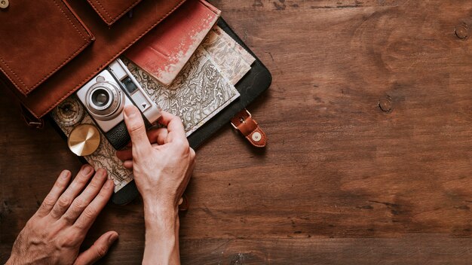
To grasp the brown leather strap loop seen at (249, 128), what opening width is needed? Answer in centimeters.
About 2.7 centimeters across.
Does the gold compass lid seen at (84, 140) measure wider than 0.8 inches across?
yes
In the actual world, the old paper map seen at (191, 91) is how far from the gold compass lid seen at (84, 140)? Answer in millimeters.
My estimate is 164 millimeters.
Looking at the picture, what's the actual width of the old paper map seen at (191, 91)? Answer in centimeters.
roughly 15.5 centimeters
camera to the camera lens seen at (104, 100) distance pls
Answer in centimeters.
Looks like 77.7 centimeters.
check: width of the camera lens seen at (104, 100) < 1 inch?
no
